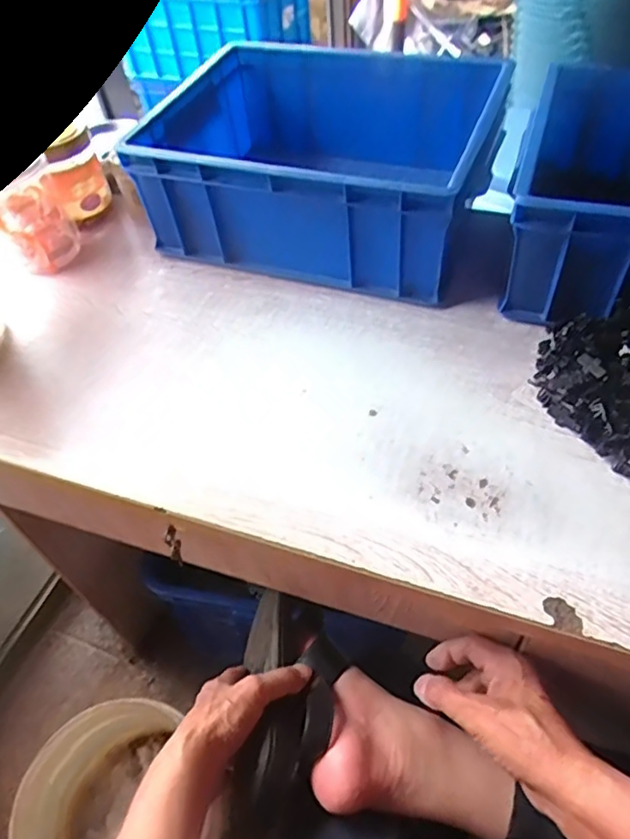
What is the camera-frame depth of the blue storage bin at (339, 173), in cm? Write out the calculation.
Opposite edges: (117, 149), (498, 149)
Physical size across the view ≈ 41.7 cm
Apparent size = 498 - 117 = 381 px
Focal length ≈ 590 px
Depth = focal length × physical size / apparent size = 590 × 41.7 / 381 = 64.6 cm
